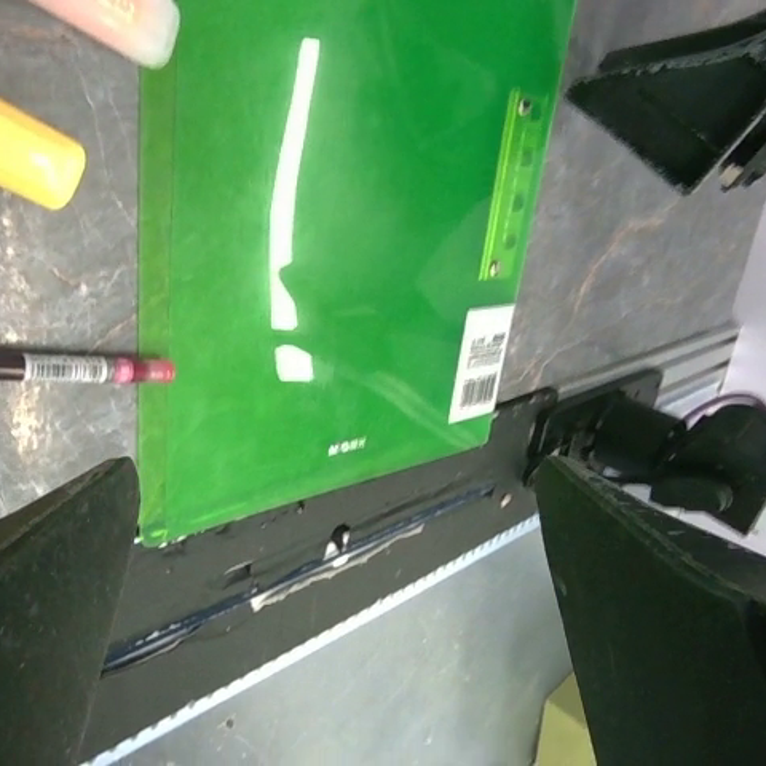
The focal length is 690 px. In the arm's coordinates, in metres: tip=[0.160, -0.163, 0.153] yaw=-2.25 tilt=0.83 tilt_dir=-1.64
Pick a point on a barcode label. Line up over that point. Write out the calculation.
Barcode label: at (45, 367)
Spot straight below the gripper: (68, 309)
Offset right in the picture ≈ -0.014 m
Offset up in the picture ≈ -0.016 m
Picture right, in the arm's axes = (cos(yaw), sin(yaw)) = (cos(-2.25), sin(-2.25)) = (-0.628, -0.778)
Picture up, in the arm's axes = (-sin(yaw), cos(yaw)) = (0.778, -0.628)
Move = offset right * picture right + offset up * picture up = -0.014 * (-0.628, -0.778) + (-0.016) * (0.778, -0.628) = (-0.004, 0.021) m
New position = tip + move = (0.160, -0.163) + (-0.004, 0.021) = (0.156, -0.142) m
Length of the move = sqrt((-0.004)^2 + 0.021^2) = 0.021 m
Lined up before the move (within 0.02 m)? 0.021 >= 0.02, so no
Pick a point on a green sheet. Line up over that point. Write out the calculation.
Green sheet: at (342, 110)
Spot straight below the gripper: (68, 309)
Offset right in the picture ≈ 0.129 m
Offset up in the picture ≈ 0.060 m
Picture right, in the arm's axes = (cos(yaw), sin(yaw)) = (cos(-2.25), sin(-2.25)) = (-0.628, -0.778)
Picture up, in the arm's axes = (-sin(yaw), cos(yaw)) = (0.778, -0.628)
Move = offset right * picture right + offset up * picture up = 0.129 * (-0.628, -0.778) + 0.060 * (0.778, -0.628) = (-0.034, -0.138) m
New position = tip + move = (0.160, -0.163) + (-0.034, -0.138) = (0.126, -0.301) m
Length of the move = sqrt((-0.034)^2 + (-0.138)^2) = 0.142 m
Lined up before the move (within 0.02 m)? 0.142 >= 0.02, so no
